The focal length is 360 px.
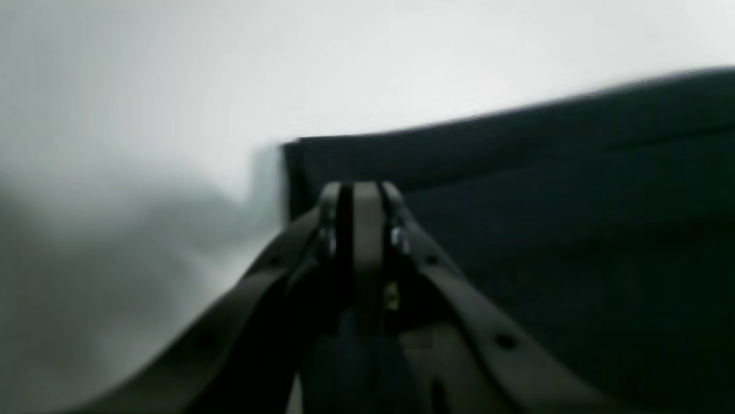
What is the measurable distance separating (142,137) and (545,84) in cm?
24.8

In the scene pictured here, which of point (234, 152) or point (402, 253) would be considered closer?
point (402, 253)

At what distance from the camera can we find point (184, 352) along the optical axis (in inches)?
2.34

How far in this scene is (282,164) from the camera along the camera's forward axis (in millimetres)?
218

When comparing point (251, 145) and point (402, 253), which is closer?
point (402, 253)

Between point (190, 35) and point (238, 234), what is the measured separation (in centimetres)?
13.3

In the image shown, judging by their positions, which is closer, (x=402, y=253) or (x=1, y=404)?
(x=402, y=253)

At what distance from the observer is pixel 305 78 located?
0.730ft

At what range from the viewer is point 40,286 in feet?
0.727

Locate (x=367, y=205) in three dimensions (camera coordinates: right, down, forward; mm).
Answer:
(0, 0, 106)

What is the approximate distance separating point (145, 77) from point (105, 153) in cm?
5.6

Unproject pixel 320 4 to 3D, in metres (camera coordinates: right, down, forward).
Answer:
(-0.030, -0.127, 0.225)

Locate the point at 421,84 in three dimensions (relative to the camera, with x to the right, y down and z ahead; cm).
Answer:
(3.2, -7.2, 21.3)

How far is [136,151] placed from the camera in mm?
224

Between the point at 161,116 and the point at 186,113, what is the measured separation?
17mm

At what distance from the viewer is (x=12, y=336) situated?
22.1 centimetres

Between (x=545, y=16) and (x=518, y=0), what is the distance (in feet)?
0.060

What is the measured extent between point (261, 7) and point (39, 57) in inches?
6.14

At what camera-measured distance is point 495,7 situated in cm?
21.6

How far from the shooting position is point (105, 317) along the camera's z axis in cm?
21.8

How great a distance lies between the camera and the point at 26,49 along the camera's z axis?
0.762ft
